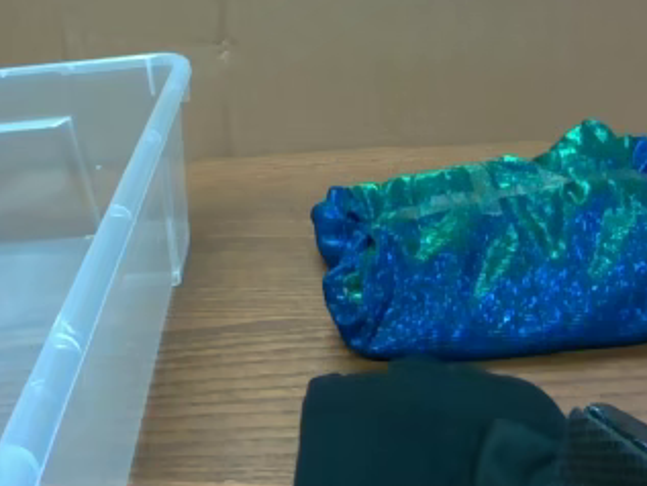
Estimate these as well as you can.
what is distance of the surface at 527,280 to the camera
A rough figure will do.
38 centimeters
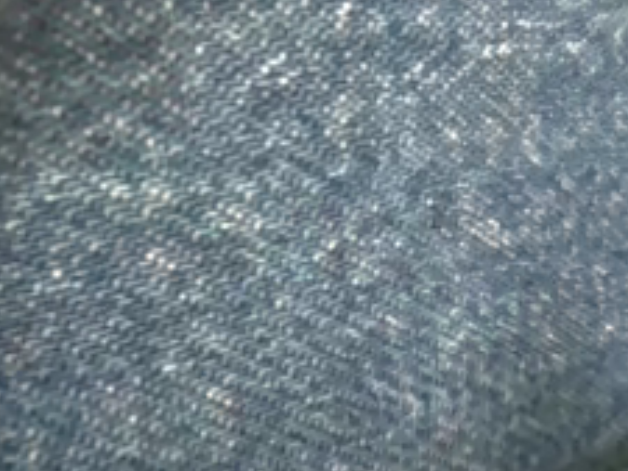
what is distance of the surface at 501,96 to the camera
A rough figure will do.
8 centimeters
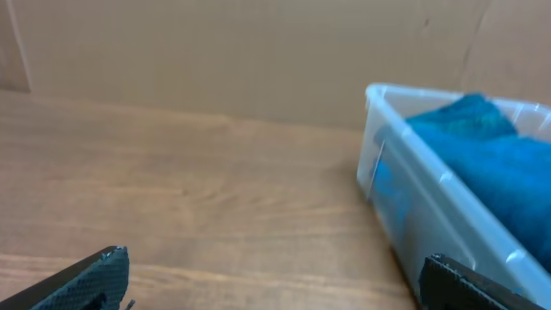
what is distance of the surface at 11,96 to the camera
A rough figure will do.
57 centimeters
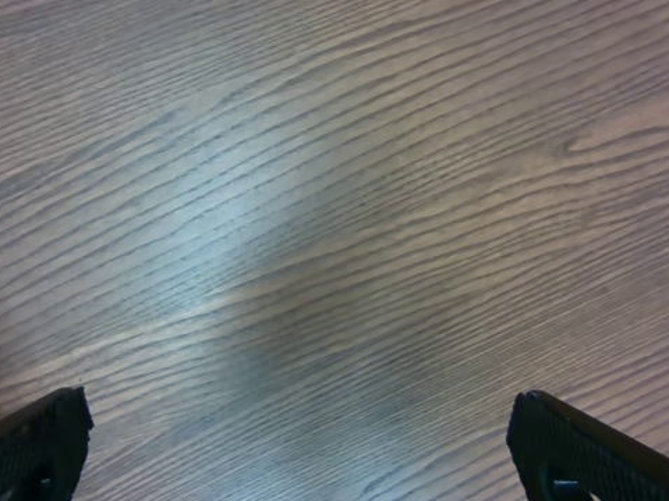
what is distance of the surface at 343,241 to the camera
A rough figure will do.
31 centimeters
